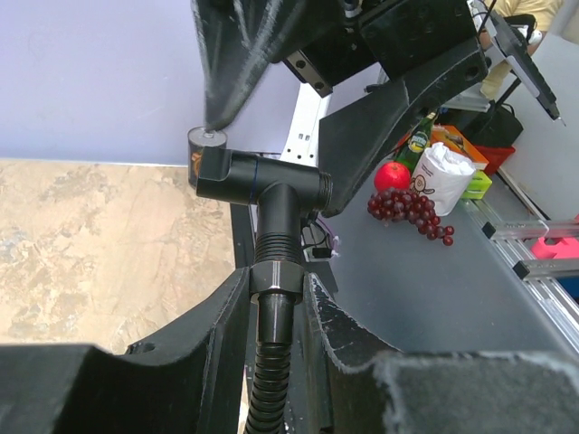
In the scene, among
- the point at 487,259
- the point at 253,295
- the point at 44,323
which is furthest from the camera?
the point at 487,259

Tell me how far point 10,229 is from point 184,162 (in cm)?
35.4

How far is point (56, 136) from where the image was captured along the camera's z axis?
720 mm

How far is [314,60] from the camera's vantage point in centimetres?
21.3

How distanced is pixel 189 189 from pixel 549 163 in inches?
100.36

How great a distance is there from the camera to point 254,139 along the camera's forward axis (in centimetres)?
82.5

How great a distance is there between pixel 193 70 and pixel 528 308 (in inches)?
30.39

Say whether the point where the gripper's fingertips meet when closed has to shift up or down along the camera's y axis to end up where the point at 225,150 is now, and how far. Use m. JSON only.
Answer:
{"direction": "up", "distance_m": 0.056}

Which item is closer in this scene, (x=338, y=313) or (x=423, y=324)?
(x=338, y=313)

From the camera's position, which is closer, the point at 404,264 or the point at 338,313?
the point at 338,313

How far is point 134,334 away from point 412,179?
628 mm

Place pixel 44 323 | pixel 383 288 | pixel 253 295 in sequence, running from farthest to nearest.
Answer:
pixel 383 288 > pixel 44 323 > pixel 253 295

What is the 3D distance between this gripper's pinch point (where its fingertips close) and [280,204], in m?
0.03

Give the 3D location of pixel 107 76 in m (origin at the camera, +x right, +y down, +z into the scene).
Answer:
(-0.357, -0.272, 0.663)

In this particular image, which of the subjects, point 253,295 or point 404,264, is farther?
point 404,264

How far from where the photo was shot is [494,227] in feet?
2.48

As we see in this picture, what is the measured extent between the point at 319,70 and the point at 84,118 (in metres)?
0.67

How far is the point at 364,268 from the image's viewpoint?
0.63 m

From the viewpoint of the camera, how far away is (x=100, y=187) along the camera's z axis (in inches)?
26.40

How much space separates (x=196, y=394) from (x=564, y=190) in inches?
110.66

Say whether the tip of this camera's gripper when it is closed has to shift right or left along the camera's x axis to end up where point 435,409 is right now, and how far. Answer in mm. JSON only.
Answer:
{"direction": "right", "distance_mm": 20}

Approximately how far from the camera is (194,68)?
2.234ft

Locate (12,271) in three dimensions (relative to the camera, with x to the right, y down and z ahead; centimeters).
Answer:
(-41.1, 7.5, 50.6)

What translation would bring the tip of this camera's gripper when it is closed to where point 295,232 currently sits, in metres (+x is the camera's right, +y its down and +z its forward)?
(0.008, -0.019, 0.005)

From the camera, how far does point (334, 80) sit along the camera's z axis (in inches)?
8.88

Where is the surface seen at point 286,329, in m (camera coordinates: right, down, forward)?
(-0.003, 0.041, 0.133)

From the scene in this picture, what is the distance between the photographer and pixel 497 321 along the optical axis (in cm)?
59.7
